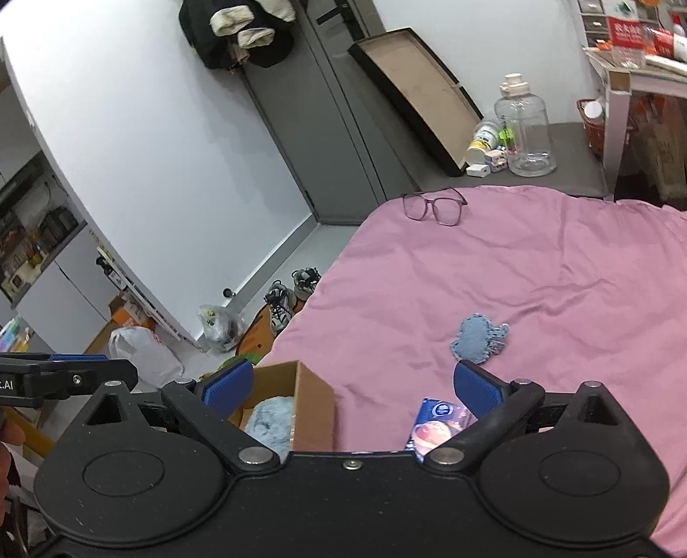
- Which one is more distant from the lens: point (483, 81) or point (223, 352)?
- point (223, 352)
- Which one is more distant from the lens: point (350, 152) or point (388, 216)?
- point (350, 152)
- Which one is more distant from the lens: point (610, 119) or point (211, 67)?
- point (211, 67)
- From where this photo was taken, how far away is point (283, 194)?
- about 63.6 in
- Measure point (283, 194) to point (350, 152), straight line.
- about 17.8 in
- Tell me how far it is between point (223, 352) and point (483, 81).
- about 55.6 in
